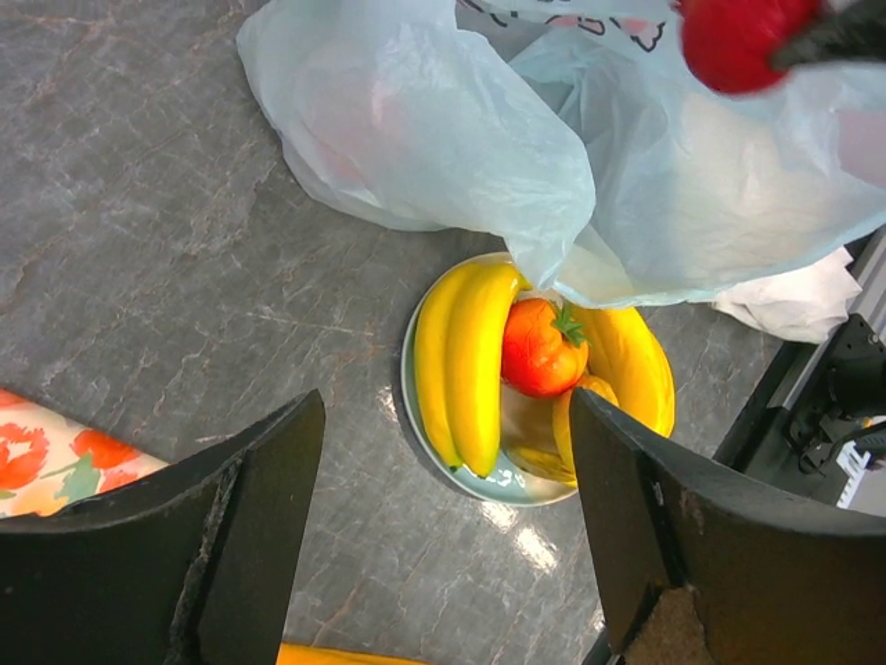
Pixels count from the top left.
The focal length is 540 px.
If you slide a card upward over the picture from the bottom, which of the red fruit at (730,38) or the yellow fruit at (432,331) disappears later?
The red fruit
Which way should a virtual pan shift the view, left or right, so that the red fruit at (730,38) drifts toward the centre?
Right
Suppose the yellow fruit at (432,331) leans over sideways onto the red fruit at (730,38). Which side of the yellow fruit at (432,331) should be propped, right or left, camera's view?
Right
For which would a laser rangefinder at the camera measure a longer light flight time: the red fruit at (730,38) or the yellow fruit at (432,331)?
The yellow fruit
After turning the picture upside down, would the yellow fruit at (432,331) end up nearer the bottom edge than the red fruit at (730,38)?
No
